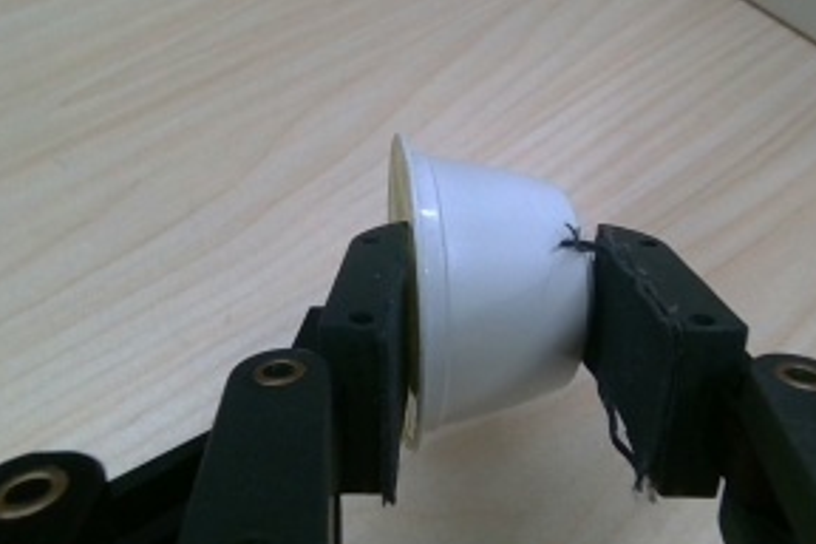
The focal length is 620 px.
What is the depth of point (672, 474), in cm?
7.8
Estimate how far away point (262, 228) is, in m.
0.178
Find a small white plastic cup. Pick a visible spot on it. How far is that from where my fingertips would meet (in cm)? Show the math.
Where the fingertips would meet: at (503, 287), depth: about 11.4 cm
Small white plastic cup: at (488, 304), depth: about 9.1 cm
Forward = object depth - fingertip depth = 9.1 - 11.4 = -2.3 cm
Right of the fingertips: about -0.4 cm
Down from the fingertips: about 0.1 cm
Total distance = sqrt(forward^2 + right^2 + down^2) = sqrt((-2.3)^2 + (-0.4)^2 + 0.1^2) = 2.3 cm
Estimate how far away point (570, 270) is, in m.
0.097
